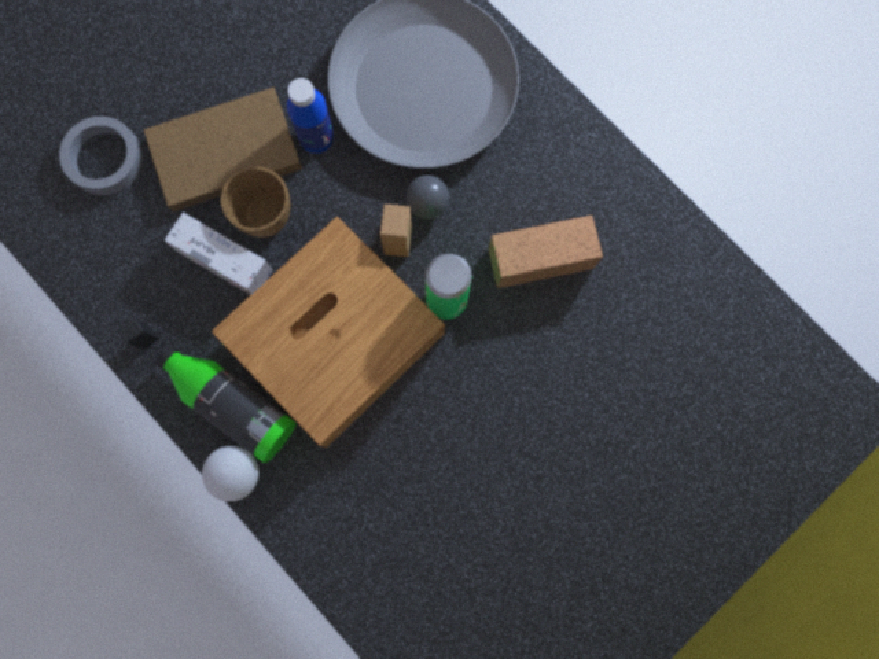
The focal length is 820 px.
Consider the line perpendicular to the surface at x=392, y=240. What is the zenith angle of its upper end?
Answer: 89°
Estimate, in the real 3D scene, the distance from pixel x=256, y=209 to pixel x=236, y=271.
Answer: 10.8 cm
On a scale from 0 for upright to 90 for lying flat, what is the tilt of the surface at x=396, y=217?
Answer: 90°
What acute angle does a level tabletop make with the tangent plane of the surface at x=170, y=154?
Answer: 0°
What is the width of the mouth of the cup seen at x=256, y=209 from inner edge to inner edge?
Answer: 7.7 cm
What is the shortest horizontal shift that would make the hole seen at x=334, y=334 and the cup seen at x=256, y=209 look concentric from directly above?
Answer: 20.0 cm
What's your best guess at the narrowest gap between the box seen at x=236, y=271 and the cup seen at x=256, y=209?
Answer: 1.8 cm
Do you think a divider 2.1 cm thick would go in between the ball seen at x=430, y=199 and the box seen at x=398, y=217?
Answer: no
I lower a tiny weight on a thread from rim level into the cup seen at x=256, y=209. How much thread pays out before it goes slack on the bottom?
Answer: 6.7 cm
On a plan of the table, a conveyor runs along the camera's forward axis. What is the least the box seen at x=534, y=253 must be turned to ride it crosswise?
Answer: 12°
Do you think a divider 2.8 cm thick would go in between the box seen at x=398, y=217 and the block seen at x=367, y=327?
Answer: no
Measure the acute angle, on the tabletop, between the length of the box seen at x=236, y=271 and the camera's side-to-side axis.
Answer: 30°
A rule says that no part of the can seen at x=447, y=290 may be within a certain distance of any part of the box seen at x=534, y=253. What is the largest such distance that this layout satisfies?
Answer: 4.2 cm
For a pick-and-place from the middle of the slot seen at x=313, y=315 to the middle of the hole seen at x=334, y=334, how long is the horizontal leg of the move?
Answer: 3.5 cm
